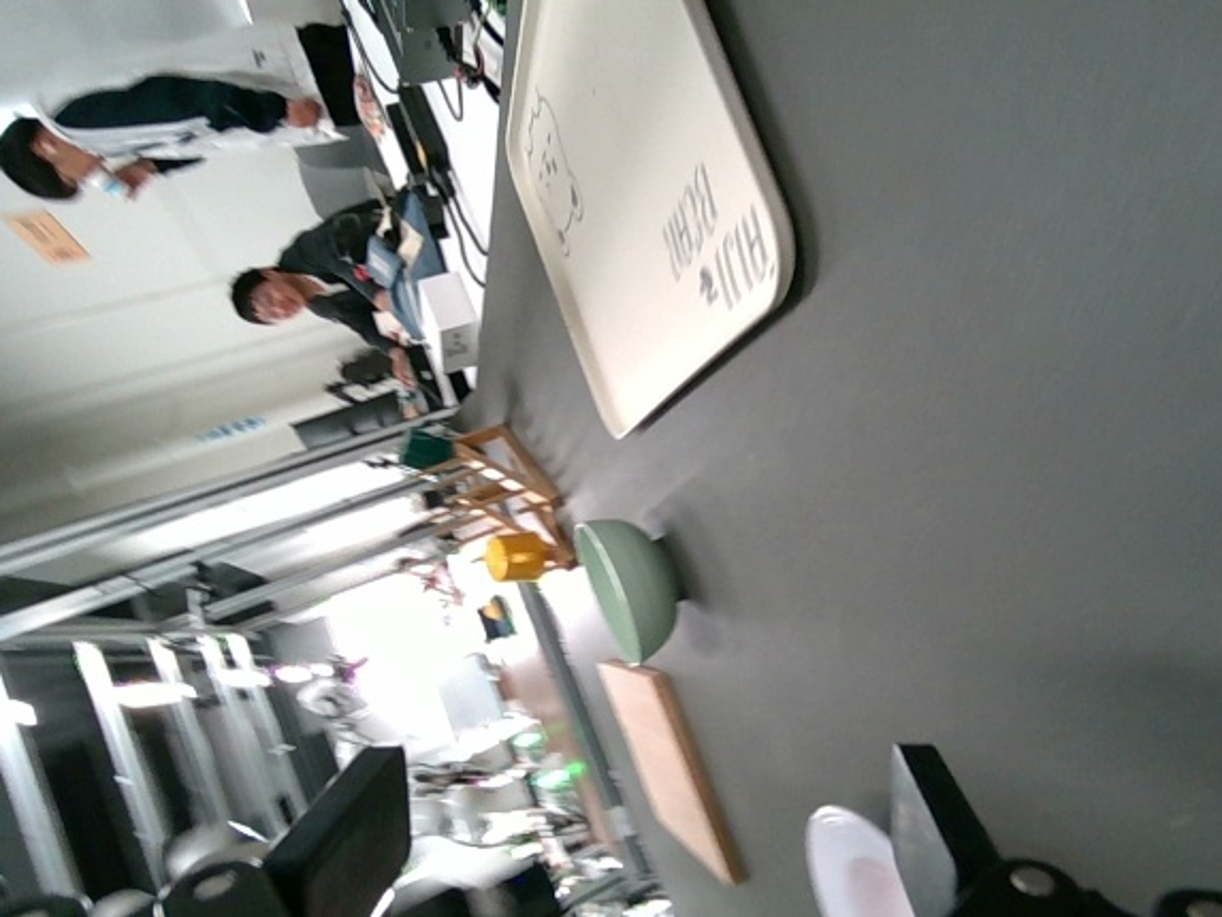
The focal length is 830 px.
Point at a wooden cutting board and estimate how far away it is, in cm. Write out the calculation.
Pixel: (685, 802)
Opposite edges: (630, 669), (712, 872)
Apparent size = √((712 − 630)² + (872 − 669)²) = 219 px
Actual size ≈ 24.6 cm
Distance = focal length × actual size ÷ apparent size = 830 × 24.6 ÷ 219 = 93.2 cm
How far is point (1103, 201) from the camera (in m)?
0.211
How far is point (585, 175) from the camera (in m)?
0.559
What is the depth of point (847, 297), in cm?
33.2
